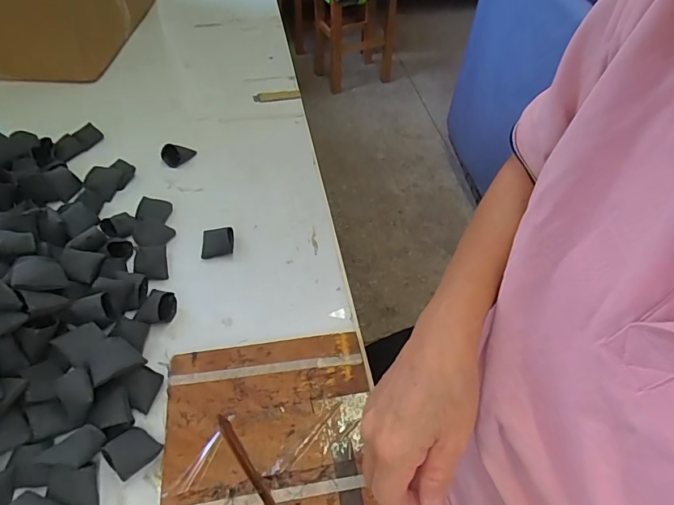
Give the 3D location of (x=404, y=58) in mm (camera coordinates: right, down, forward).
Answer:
(335, -961, 2215)

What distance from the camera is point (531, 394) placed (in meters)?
0.284

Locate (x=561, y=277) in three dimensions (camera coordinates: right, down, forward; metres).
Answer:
(0.137, 0.015, 0.272)

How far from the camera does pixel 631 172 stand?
0.231m

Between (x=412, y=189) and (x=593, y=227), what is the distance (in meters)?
1.489

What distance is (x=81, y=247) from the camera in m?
0.468

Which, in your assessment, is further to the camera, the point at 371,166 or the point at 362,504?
the point at 371,166

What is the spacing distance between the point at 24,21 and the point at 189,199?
55.4 cm

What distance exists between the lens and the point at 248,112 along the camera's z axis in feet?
2.325

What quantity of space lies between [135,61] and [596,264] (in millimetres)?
767

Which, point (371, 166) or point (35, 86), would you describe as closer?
point (35, 86)

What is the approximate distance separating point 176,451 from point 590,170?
0.362m

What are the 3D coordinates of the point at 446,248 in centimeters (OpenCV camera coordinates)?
(37.2, -1.3, 152.5)

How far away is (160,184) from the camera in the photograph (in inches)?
23.14

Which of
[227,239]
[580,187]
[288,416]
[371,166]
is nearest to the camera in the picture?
[580,187]

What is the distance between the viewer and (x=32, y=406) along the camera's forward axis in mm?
372

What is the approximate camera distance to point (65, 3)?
0.760 m

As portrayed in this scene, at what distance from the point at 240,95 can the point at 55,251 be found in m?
0.403

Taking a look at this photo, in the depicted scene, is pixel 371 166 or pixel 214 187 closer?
pixel 214 187

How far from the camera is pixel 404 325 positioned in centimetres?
134.6

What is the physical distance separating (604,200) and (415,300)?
1161 mm

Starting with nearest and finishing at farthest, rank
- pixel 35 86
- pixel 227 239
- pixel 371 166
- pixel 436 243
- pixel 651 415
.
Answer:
1. pixel 651 415
2. pixel 227 239
3. pixel 35 86
4. pixel 436 243
5. pixel 371 166

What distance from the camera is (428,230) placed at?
5.206 ft
